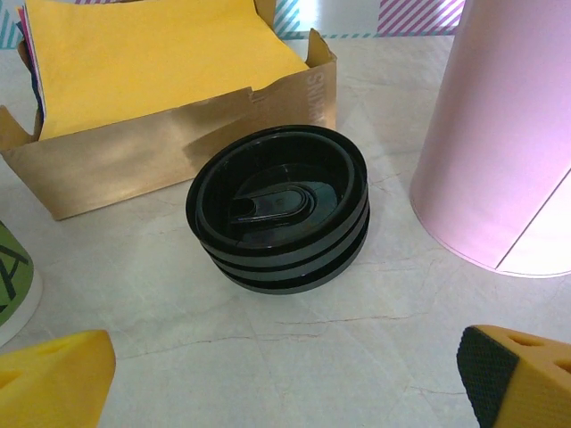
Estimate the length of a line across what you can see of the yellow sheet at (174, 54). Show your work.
Physical size ≈ 19.5 cm
Edge pixels: (39, 69), (282, 43)
Size in the image = √((282 - 39)² + (69 - 43)²) = 244 px
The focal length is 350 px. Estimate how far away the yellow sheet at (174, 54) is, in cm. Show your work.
Distance = focal length · physical size / size in the image = 350 · 19.5 / 244 = 28.0 cm
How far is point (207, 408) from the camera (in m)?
0.150
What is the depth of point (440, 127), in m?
0.171
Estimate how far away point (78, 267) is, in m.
0.203
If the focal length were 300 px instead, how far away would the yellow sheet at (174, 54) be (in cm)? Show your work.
Distance = focal length · physical size / size in the image = 300 · 19.5 / 244 = 24.0 cm
